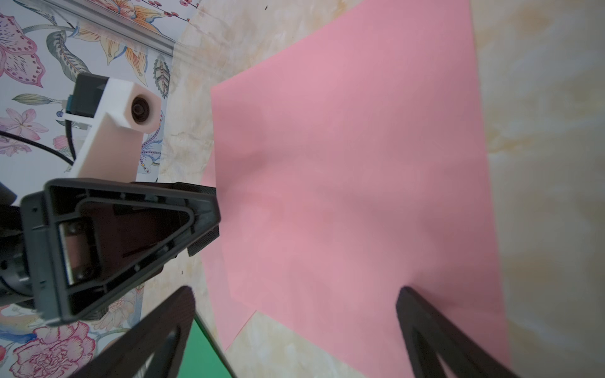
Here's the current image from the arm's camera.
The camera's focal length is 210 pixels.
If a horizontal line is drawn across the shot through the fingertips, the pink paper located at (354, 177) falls above it.
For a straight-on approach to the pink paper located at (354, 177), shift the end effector 3.2 cm to the right and 3.6 cm up.
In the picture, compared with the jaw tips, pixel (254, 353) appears lower.
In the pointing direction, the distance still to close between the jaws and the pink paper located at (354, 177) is 4.6 cm.
